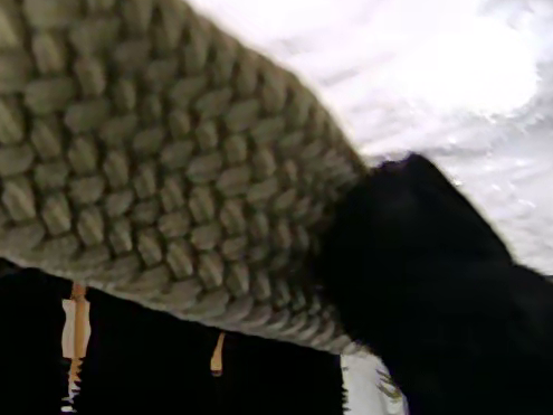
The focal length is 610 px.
Question: Taking 13 cm as the threshold, is the surface at 215,218 beyond it from the camera? Answer yes or no.
Answer: no

Question: What distance separates the surface at 419,45 from the camera?
Answer: It's roughly 30.1 cm from the lens.

Question: Camera distance of the surface at 288,37?
Answer: That's 27.8 cm.

Question: Distance from camera to the surface at 370,139: does it exceed 60 cm? Answer yes or no.
Answer: no

Question: Guess how far the surface at 86,179 is from the lens.
Answer: 6.8 cm or so.

Question: what depth is the surface at 482,60 at
Answer: I'd estimate 32.4 cm.

